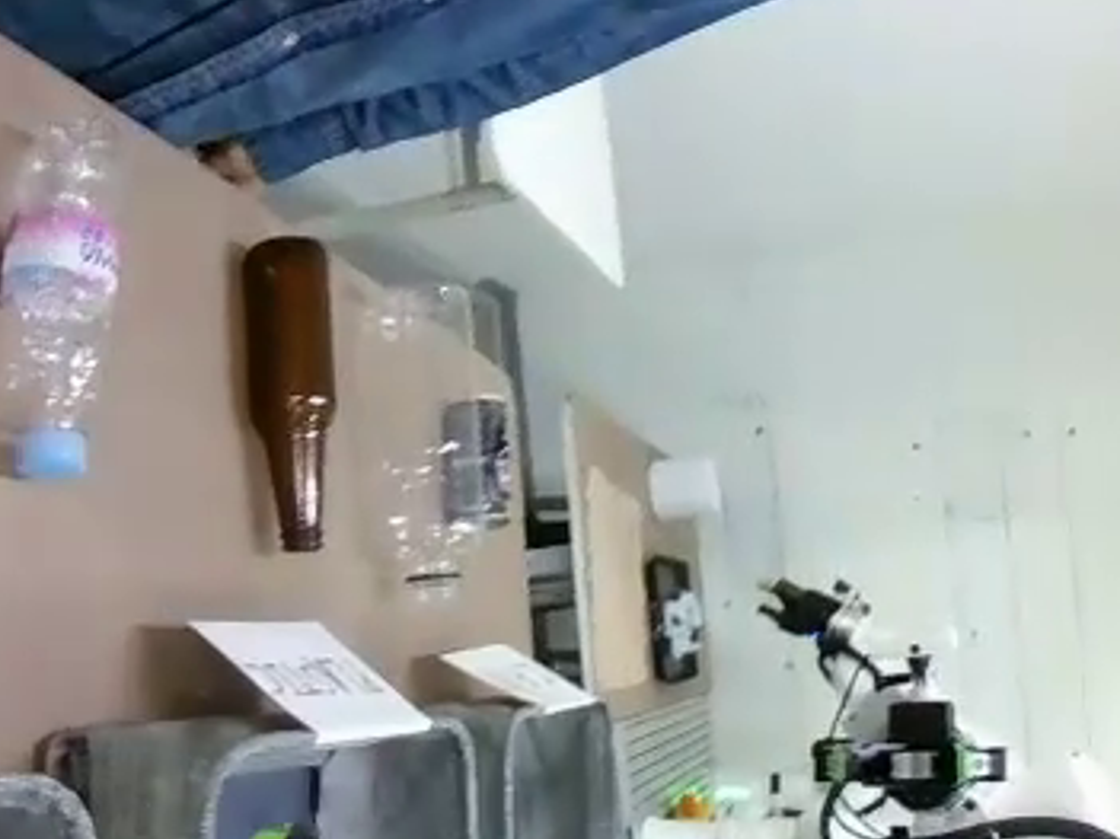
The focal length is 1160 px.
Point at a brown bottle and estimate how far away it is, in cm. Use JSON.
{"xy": [288, 320], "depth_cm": 68.4}
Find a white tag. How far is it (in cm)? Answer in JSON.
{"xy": [333, 693], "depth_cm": 60.0}
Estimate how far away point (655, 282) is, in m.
3.83
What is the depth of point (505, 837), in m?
0.77
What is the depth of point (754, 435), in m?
3.71
